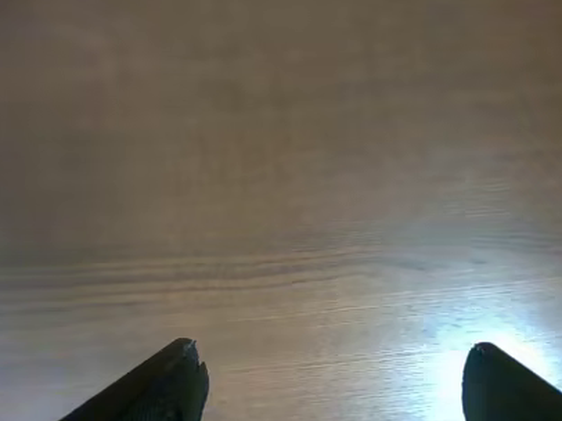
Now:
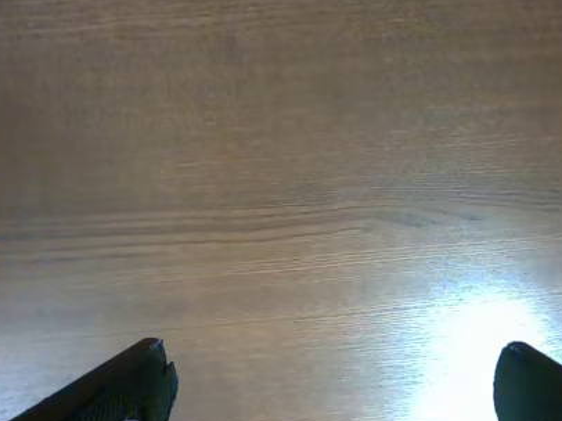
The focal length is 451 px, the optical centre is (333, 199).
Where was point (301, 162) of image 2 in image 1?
[304, 208]
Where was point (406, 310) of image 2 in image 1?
[410, 356]
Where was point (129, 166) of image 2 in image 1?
[130, 214]
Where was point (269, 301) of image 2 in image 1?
[272, 348]
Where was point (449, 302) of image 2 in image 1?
[454, 347]
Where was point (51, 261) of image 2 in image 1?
[51, 309]
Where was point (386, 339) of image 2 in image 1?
[390, 386]
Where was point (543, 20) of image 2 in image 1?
[547, 62]
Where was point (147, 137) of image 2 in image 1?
[148, 184]
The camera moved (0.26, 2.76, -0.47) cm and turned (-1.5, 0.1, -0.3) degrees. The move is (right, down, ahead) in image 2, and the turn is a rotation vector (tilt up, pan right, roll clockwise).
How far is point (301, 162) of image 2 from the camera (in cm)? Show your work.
In image 1: (304, 208)
Lens distortion: small
Corrected for the turn = (304, 208) rotated by (1.5, -0.1, 0.3) degrees = (303, 196)
Shift in y = 196 - 162 = 34 px
Pixels from centre = 196 - 199 = -3 px
Depth = (focal length * move down - pixels from centre * move ahead) / shift = (451 * 2.76 - (-3) * (-0.47)) / 34 = (1244.76 - 1.41) / 34 = 1243.35 / 34 = 36.6 cm
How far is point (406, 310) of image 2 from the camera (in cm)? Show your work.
In image 1: (410, 356)
Lens distortion: small
Corrected for the turn = (410, 356) rotated by (1.5, -0.1, 0.3) degrees = (408, 343)
Shift in y = 343 - 310 = 33 px
Pixels from centre = 343 - 199 = 144 px
Depth = (focal length * move down - pixels from centre * move ahead) / shift = (451 * 2.76 - 144 * (-0.47)) / 33 = (1244.76 - (-67.68)) / 33 = 1312.44 / 33 = 39.8 cm
